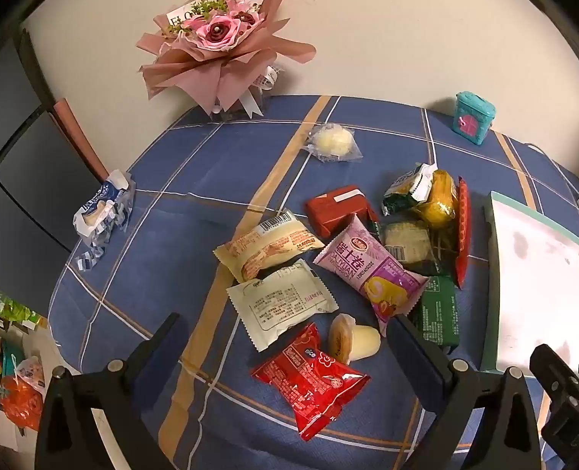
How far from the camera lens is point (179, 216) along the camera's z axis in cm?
32.4

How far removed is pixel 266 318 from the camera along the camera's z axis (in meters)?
0.19

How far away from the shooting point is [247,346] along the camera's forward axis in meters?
0.21

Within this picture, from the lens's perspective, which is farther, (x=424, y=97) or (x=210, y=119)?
(x=210, y=119)

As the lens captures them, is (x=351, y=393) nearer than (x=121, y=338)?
Yes

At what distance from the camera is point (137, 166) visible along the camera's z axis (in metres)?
0.46

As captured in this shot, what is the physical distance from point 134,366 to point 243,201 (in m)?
0.28

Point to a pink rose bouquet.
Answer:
(217, 45)

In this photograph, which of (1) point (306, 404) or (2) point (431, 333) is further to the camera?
(2) point (431, 333)

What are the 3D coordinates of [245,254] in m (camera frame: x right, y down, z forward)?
(-0.041, 0.019, 0.220)

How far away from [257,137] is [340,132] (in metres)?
0.17

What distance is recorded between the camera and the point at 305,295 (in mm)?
208

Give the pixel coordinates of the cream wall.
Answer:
[401, 45]

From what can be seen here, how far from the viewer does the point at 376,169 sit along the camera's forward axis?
314 millimetres

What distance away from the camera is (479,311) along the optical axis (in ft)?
0.59

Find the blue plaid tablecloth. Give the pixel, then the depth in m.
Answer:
(196, 170), 0.386 m

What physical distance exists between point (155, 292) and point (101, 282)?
13.8 centimetres

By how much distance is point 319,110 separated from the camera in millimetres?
441

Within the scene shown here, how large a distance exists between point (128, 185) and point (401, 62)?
2.000ft

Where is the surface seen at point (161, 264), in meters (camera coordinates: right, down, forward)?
(-0.173, 0.037, 0.280)
